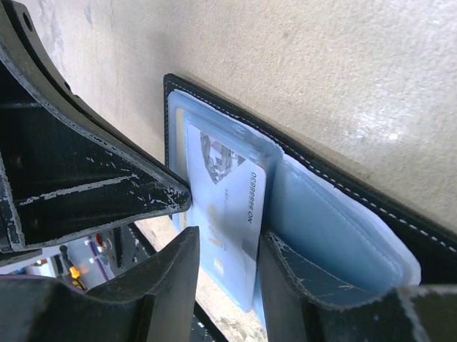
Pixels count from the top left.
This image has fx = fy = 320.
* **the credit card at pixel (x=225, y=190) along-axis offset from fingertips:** 13 millimetres
